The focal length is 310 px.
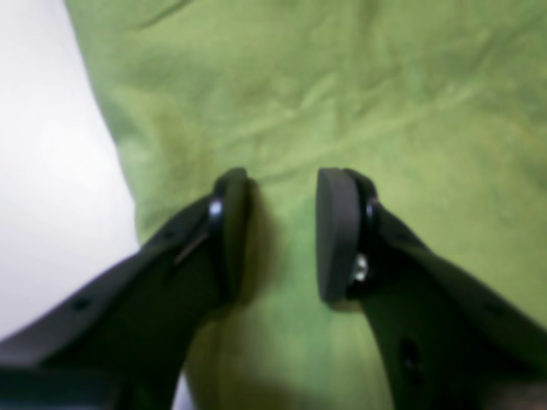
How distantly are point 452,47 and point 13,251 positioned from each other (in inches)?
8.04

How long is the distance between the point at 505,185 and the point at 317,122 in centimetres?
9.2

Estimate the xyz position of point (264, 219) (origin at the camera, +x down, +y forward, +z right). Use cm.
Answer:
(0.6, 12.7, -0.3)

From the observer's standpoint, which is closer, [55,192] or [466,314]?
[466,314]

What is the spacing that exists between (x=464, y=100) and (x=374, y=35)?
0.053 m

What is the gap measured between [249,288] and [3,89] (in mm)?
123

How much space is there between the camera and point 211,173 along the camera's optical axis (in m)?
0.129

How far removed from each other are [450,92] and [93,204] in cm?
16.3

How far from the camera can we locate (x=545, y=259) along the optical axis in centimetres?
13.4

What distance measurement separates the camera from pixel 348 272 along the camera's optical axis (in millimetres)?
90

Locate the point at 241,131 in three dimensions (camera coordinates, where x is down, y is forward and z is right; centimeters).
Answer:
(-3.1, 13.4, -1.4)

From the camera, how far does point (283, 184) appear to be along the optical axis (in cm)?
13.1

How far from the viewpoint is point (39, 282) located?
11.3cm

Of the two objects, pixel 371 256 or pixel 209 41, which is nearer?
pixel 371 256

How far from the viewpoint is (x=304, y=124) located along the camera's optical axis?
13.6cm

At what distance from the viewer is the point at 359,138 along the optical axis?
137 mm

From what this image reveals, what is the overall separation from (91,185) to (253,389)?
98mm

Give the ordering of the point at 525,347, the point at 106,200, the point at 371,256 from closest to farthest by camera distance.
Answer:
the point at 525,347 → the point at 371,256 → the point at 106,200

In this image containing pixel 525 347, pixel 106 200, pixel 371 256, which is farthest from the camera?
pixel 106 200

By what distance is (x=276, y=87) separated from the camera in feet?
0.447

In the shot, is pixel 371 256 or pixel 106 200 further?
pixel 106 200

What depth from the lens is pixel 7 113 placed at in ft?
0.398

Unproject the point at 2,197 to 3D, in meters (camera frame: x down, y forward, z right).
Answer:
(-0.003, 0.117, -0.099)
